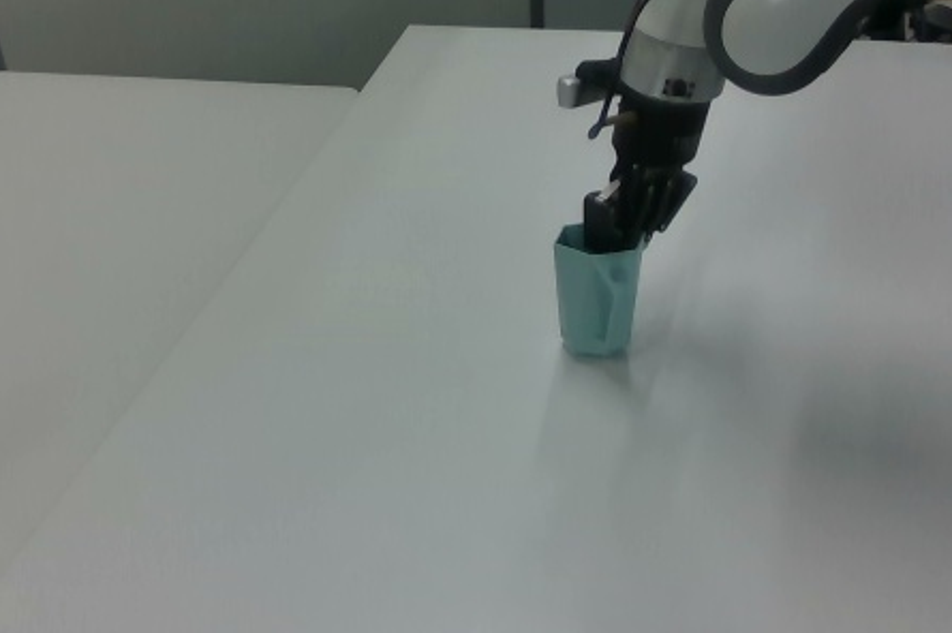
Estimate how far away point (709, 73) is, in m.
1.071
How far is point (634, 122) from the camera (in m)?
1.112
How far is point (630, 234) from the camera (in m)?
1.176
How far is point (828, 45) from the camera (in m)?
0.928
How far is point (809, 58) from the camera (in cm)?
93.4
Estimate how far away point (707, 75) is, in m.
1.071
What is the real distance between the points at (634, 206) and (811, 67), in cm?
24.5
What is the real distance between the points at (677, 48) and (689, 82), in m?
0.032
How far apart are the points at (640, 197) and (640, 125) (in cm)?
7.2
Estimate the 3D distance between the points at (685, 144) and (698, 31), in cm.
10.3
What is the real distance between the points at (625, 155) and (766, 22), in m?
0.218
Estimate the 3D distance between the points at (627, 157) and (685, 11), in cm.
13.6
